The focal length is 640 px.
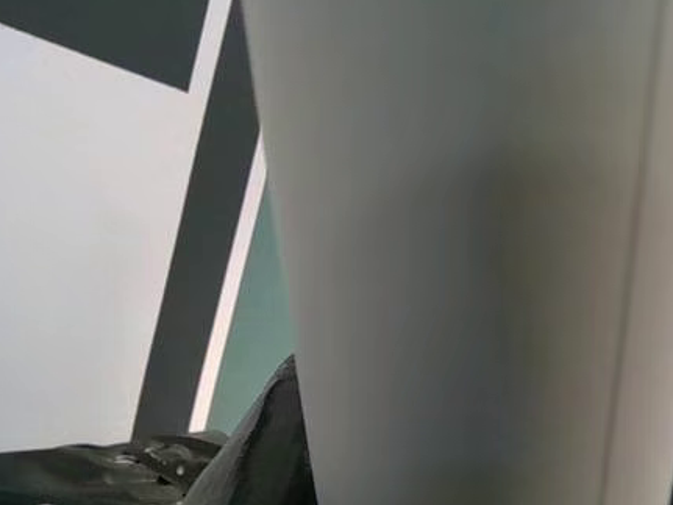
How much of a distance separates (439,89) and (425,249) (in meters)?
0.013

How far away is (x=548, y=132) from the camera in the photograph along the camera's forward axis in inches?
1.84

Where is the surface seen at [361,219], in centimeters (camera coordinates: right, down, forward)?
(0.2, -0.3, 5.4)

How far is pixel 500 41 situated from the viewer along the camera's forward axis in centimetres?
4.5

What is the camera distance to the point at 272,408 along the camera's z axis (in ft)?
0.230

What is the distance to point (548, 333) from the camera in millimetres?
52

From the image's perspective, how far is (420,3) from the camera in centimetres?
4.6

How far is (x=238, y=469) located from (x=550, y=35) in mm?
48

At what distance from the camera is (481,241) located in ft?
0.164

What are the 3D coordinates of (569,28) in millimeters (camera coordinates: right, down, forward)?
(17, -16, 45)

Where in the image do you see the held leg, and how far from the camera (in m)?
(500, 299), 0.051 m

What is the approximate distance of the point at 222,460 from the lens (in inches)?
2.65

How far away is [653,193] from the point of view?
50 millimetres

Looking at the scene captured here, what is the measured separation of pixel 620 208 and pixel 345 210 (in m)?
0.023
